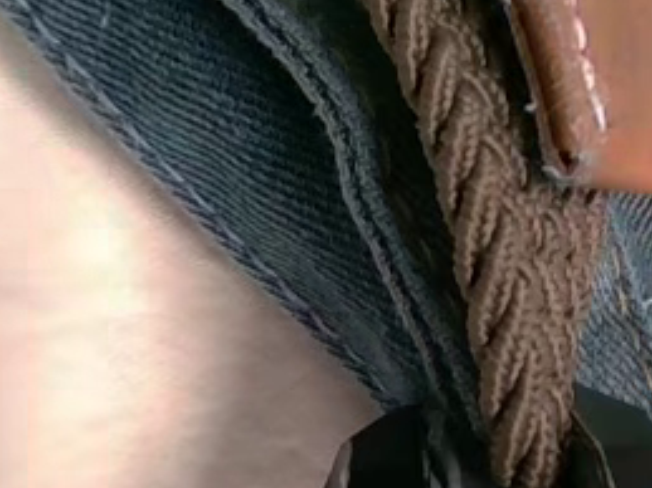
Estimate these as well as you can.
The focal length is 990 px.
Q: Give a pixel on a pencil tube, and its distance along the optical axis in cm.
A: I can't answer that: there isn't a pencil tube in the photo.
